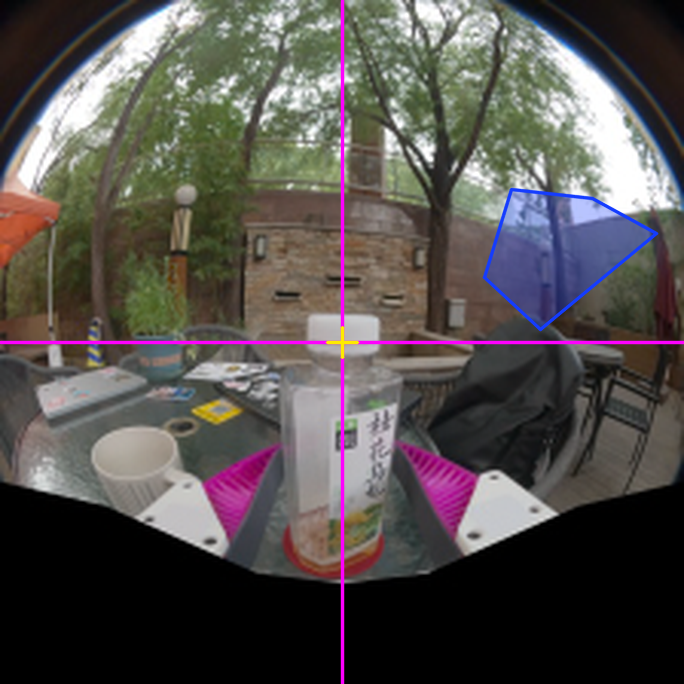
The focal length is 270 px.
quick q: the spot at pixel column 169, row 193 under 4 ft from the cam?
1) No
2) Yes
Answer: 1
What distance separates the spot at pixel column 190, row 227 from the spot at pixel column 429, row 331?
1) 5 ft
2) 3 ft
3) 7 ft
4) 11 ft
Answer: 4
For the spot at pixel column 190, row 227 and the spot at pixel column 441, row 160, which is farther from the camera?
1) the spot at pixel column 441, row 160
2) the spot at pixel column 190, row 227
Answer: 1
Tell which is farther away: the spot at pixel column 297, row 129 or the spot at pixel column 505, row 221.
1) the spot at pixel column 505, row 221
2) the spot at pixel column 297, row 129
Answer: 1
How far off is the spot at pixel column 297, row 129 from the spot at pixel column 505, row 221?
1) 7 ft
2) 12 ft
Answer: 2
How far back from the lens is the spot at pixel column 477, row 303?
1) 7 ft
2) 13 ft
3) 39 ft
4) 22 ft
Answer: 2
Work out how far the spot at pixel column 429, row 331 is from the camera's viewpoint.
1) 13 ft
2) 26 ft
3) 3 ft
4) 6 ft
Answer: 1
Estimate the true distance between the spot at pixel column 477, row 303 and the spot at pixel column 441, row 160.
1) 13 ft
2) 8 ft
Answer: 2
